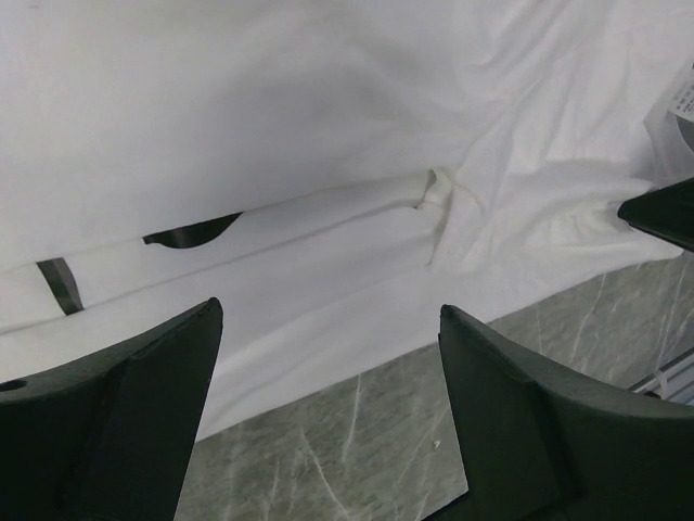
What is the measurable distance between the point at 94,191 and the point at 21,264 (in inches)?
1.80

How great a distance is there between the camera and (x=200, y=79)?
197 mm

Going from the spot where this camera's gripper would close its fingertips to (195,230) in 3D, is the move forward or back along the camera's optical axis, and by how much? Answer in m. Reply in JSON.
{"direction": "forward", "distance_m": 0.065}

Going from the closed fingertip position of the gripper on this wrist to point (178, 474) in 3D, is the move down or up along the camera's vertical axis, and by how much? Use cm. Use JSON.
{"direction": "down", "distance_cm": 4.0}

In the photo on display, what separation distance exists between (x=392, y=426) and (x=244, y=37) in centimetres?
26.5

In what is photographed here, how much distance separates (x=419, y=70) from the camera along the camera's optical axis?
24.0 cm

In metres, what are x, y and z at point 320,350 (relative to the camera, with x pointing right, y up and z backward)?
(-0.016, -0.054, -0.264)

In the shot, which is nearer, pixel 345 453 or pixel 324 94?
pixel 324 94

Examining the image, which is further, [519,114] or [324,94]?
[519,114]

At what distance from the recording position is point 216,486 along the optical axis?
0.865 ft

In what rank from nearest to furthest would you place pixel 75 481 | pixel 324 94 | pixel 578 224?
pixel 75 481 < pixel 324 94 < pixel 578 224

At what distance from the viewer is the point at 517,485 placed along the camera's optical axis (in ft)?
0.27

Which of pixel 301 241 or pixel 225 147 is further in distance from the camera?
pixel 301 241

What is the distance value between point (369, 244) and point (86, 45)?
167mm

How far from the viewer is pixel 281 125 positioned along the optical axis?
0.714 ft

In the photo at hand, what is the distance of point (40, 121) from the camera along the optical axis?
0.18 meters

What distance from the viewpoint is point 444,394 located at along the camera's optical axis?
324 millimetres

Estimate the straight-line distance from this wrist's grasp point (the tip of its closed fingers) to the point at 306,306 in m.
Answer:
0.10

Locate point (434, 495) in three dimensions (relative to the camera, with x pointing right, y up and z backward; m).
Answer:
(0.075, -0.195, -0.355)

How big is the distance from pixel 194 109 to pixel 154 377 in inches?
5.64

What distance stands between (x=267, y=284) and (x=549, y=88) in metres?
0.23

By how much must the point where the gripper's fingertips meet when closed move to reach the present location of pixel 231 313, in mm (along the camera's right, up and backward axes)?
(-57, -10, -84)

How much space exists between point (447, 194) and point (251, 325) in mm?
144

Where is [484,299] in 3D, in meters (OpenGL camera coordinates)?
(0.102, -0.026, -0.311)

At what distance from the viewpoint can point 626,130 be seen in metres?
0.33

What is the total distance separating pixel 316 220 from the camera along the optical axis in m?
0.24

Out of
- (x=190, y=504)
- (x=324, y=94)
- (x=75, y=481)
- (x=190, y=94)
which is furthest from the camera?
(x=190, y=504)
